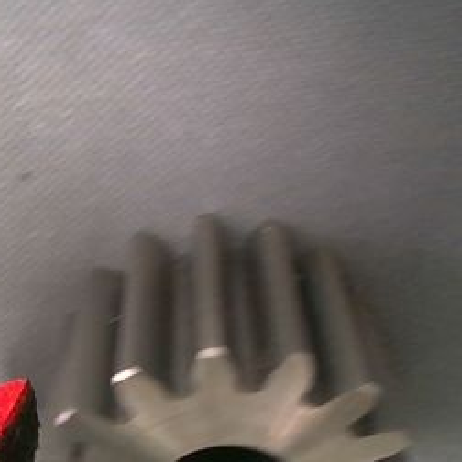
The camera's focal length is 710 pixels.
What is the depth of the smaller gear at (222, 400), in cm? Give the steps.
Actual size ≈ 3.4 cm
Opposite edges: (60, 392), (374, 409)
Size in pixels = sqrt((374 - 60)^2 + (409 - 392)^2) = 314 px
Depth = focal length * actual size / size in pixels = 710 * 3.4 / 314 = 7.7 cm
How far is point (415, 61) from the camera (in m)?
0.082
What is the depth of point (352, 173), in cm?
8.9
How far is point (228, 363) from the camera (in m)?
0.073
